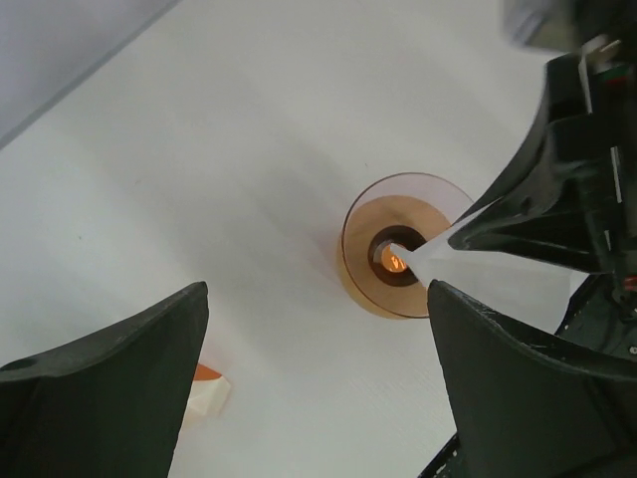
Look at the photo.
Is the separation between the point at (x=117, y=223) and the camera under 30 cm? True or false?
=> false
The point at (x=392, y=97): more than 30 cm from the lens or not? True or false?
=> true
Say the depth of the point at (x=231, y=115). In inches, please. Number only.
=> 21.7
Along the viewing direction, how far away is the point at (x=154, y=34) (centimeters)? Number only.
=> 57.6
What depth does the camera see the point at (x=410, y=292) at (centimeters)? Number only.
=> 36.5
